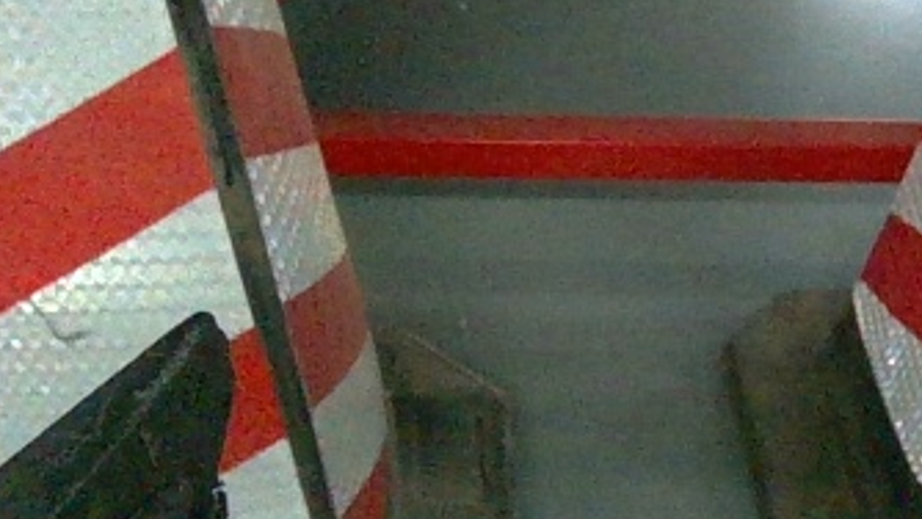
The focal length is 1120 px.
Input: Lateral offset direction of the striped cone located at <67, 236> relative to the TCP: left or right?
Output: left
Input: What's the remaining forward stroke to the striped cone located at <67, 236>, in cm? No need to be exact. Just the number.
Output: 29
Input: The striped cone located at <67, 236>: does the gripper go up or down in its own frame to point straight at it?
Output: down
